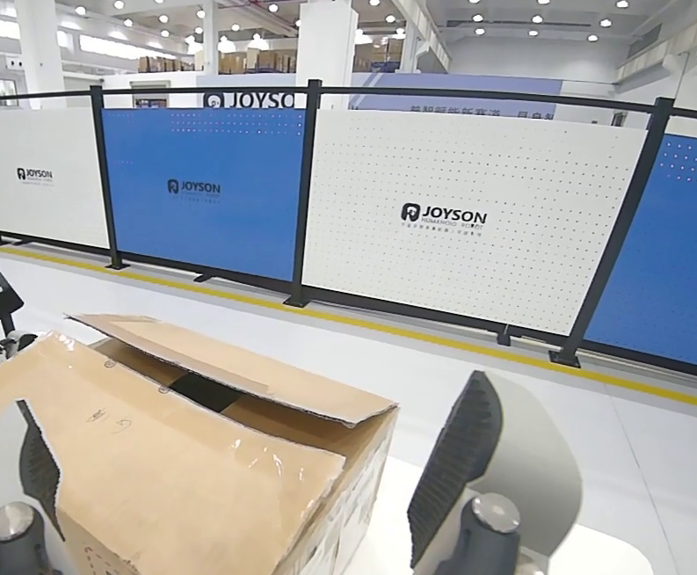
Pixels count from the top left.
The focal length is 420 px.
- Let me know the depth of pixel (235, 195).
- About 2.586 meters
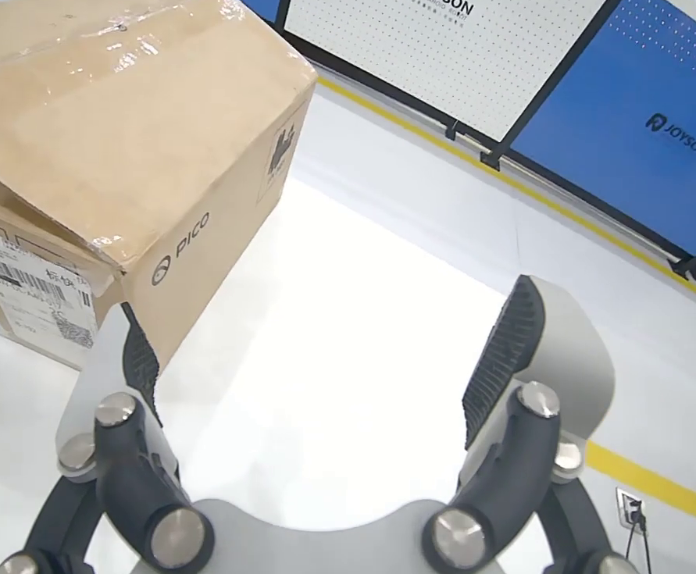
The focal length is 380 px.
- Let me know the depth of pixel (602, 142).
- About 2.139 meters
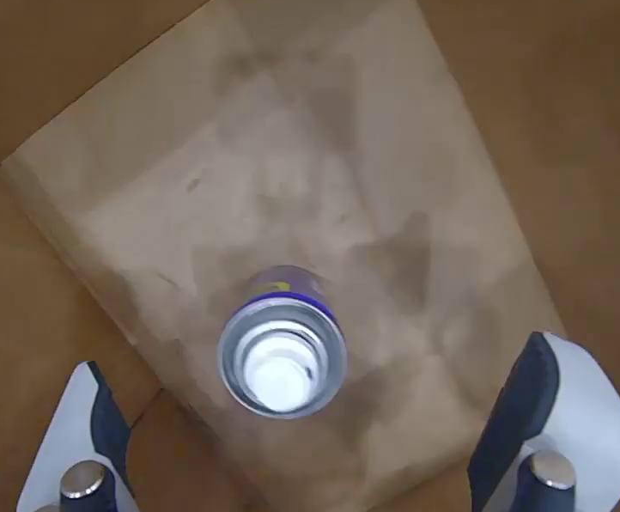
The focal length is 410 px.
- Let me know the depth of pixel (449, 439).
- About 0.250 meters
